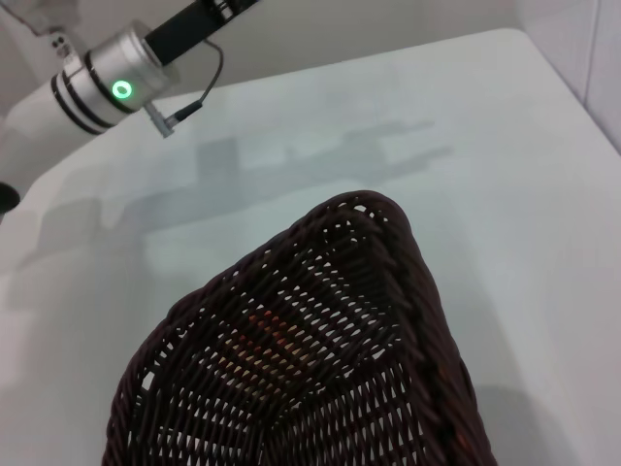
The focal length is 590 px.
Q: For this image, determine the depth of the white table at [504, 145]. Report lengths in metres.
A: I'd say 0.592 metres.
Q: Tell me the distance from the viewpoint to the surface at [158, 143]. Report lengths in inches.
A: Close to 27.8 inches.
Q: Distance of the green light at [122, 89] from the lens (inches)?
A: 18.4 inches.
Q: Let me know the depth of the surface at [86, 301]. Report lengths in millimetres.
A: The depth is 548 millimetres.
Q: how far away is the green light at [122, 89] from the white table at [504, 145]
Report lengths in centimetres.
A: About 36.4 centimetres apart.
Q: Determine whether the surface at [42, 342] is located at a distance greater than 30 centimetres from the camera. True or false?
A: True.
